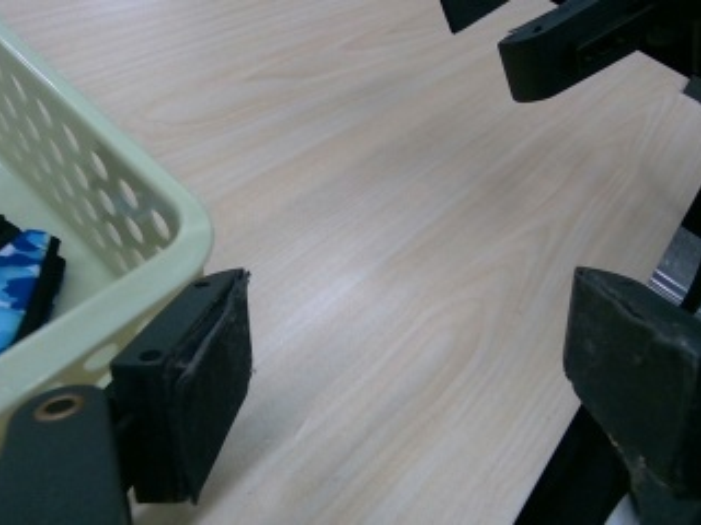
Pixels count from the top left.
Say the depth of the spot at column 612, row 71. Use a full sentence.
From the viewpoint of this photo, the spot at column 612, row 71 is 418 mm away.

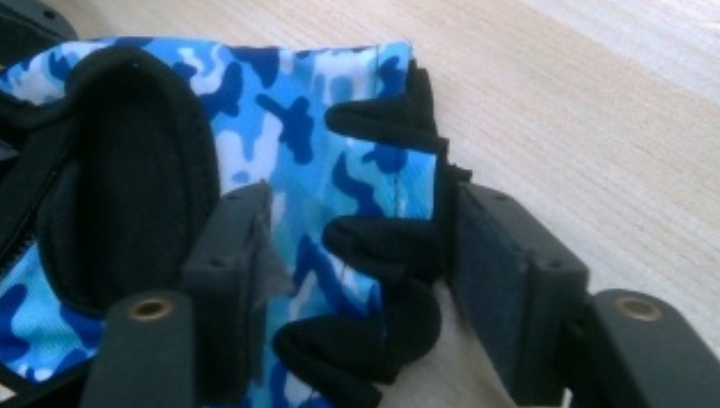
Say the depth of the spot at column 335, row 124. Use a full sentence.
From the viewpoint of this photo, the spot at column 335, row 124 is 113 mm away.

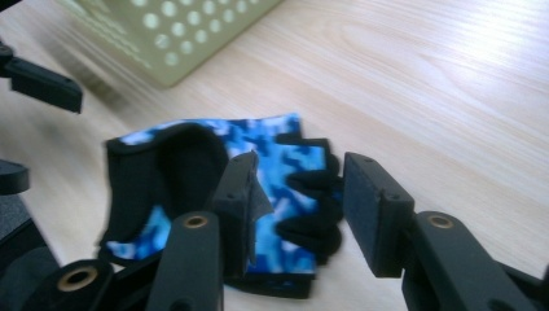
Say the depth of the spot at column 342, row 34. Use a full sentence.
From the viewpoint of this photo, the spot at column 342, row 34 is 230 mm away.

